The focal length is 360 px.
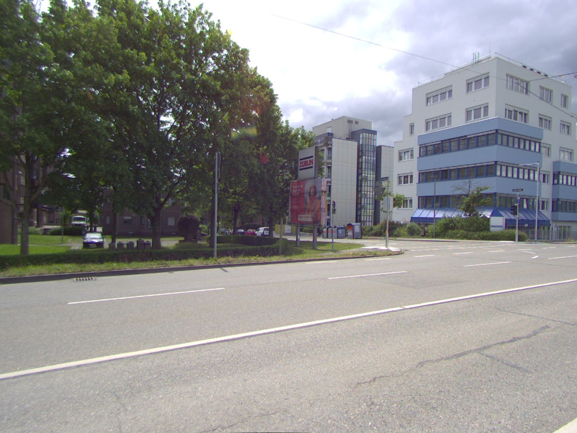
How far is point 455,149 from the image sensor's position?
48273 millimetres

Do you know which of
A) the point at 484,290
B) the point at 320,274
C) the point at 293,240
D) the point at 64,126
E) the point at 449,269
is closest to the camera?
the point at 484,290

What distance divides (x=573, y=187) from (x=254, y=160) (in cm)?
5406

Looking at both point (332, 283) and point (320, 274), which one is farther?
point (320, 274)

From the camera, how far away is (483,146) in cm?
4506

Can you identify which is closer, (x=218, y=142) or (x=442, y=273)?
(x=442, y=273)

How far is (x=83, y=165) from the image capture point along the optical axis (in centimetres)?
1466

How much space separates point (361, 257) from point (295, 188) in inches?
470

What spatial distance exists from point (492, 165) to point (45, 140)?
46.2 metres

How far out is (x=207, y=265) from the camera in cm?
1119

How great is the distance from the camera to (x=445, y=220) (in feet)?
128

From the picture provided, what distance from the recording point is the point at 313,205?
24.1m

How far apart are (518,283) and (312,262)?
19.5 ft

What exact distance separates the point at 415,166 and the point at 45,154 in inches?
1947

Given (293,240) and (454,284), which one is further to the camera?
(293,240)

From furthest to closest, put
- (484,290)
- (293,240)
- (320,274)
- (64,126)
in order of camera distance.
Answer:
(293,240) → (64,126) → (320,274) → (484,290)

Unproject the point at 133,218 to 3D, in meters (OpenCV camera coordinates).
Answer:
(-21.66, 0.33, 48.75)

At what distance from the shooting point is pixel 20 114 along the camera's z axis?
41.4 feet

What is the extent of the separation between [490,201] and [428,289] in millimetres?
42550

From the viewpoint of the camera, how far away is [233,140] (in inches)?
857

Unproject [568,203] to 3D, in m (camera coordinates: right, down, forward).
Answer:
(41.53, -1.89, 54.72)

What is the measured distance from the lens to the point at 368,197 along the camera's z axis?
74929 millimetres

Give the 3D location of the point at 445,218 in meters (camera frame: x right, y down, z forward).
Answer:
(16.91, 0.18, 39.25)
